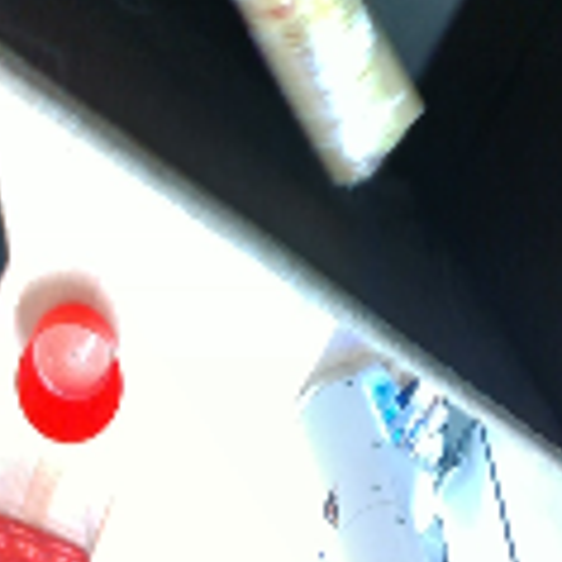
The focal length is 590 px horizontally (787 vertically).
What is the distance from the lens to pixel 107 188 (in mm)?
650

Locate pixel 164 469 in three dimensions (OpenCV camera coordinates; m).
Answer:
(-0.161, 0.194, 0.815)

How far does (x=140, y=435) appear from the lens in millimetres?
787

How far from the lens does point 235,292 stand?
2.392ft

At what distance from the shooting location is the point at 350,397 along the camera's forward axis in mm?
792

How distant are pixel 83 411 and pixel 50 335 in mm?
87

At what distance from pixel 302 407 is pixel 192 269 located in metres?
0.22

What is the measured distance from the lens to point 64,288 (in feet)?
2.25

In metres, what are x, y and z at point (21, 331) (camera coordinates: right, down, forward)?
(-0.307, 0.044, 0.699)

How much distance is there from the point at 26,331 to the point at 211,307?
219mm

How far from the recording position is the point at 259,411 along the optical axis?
805 millimetres

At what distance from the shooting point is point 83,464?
789 mm

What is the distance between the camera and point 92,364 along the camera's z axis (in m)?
0.73

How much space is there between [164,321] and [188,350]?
0.145ft

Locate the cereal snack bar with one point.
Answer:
(326,64)
